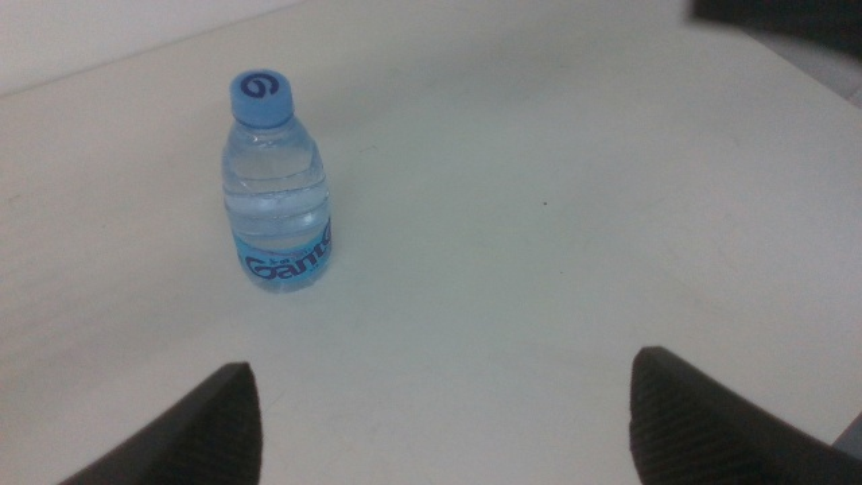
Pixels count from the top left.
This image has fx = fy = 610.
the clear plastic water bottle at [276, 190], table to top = 16.7 centimetres.
